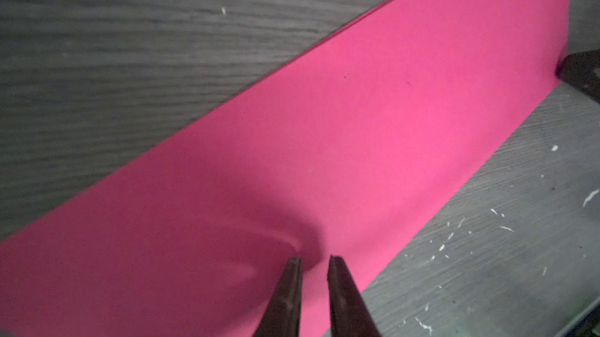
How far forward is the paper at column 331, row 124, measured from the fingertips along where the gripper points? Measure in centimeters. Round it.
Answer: 2 cm.
